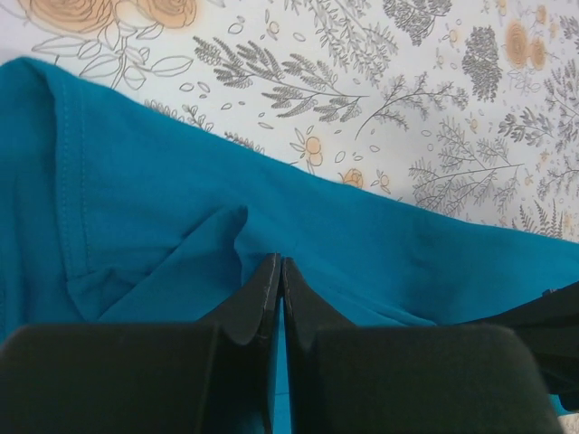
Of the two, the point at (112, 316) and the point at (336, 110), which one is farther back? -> point at (336, 110)
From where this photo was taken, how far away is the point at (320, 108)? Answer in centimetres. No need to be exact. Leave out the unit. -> 21
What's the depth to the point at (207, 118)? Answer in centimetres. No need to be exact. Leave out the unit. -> 18
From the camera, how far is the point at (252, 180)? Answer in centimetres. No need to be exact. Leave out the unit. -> 19
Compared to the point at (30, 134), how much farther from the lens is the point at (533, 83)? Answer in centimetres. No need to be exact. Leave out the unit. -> 21
